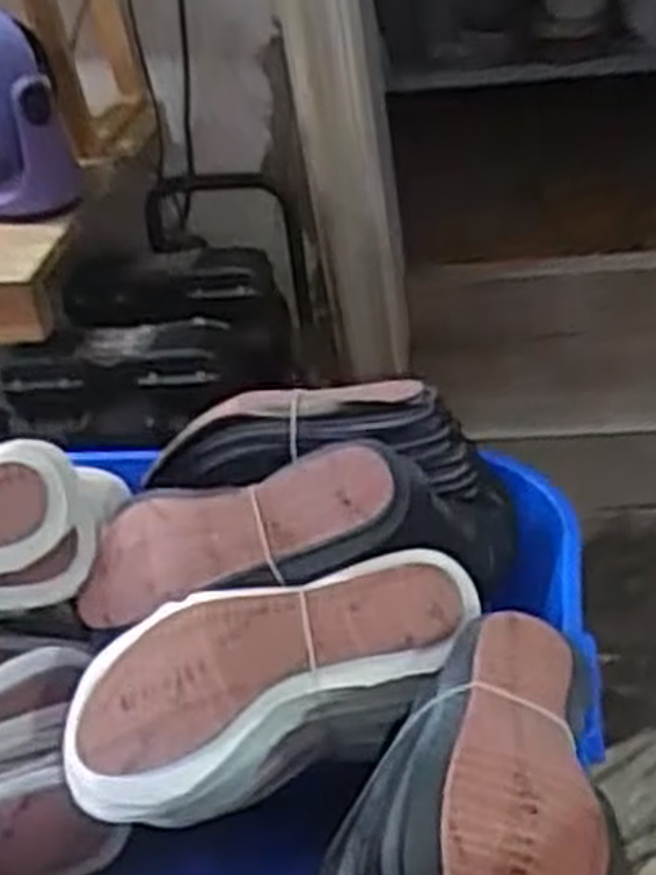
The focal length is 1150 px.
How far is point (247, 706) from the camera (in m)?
0.66
